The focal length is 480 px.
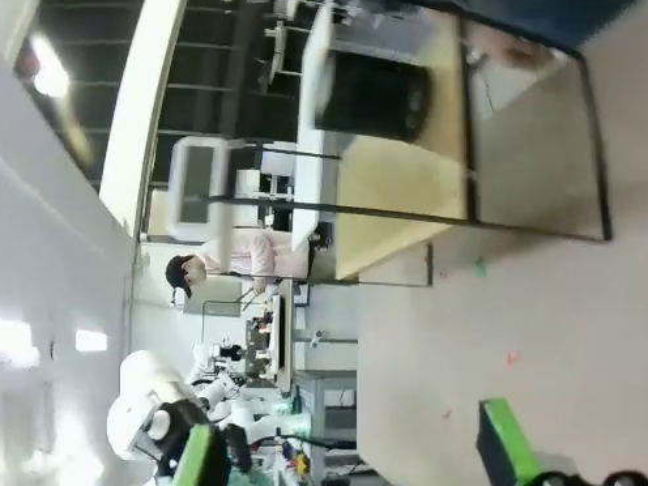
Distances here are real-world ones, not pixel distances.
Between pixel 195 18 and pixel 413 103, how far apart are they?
545.4cm

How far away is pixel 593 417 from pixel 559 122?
362 millimetres

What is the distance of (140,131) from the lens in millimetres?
4741

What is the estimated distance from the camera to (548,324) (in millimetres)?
555

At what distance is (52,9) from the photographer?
4307 mm

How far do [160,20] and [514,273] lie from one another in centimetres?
526.1

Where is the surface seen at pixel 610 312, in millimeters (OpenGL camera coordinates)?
(298, -68, -430)

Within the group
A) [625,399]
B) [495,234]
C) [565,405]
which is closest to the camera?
[625,399]

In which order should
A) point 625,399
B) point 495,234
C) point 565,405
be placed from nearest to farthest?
point 625,399 → point 565,405 → point 495,234

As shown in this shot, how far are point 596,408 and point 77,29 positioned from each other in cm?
563.3

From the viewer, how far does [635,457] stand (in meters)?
0.352

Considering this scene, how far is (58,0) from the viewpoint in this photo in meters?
4.318

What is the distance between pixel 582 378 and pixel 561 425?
0.230 feet

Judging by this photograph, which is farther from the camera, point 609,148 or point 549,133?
point 549,133

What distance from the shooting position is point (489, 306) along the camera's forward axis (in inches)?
28.87

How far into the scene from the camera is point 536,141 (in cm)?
61.3

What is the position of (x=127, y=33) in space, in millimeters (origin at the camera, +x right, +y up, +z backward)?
(-2134, 2326, -4579)

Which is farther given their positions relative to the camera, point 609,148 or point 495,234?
point 495,234

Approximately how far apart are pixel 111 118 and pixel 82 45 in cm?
94.8

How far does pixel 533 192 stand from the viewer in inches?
24.16

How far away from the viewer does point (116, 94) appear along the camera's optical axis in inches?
182.21

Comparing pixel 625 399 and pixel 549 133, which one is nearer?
pixel 625 399

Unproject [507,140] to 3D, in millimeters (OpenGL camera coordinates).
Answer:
(289, 166, -708)
